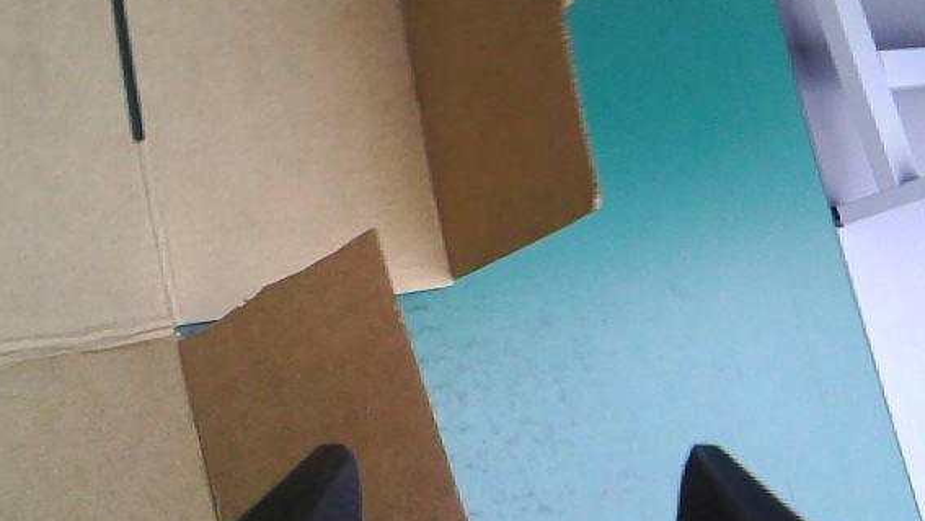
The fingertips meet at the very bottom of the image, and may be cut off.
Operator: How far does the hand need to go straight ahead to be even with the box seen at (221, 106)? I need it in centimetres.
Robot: 17.6 centimetres
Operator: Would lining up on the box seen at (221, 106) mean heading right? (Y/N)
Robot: N
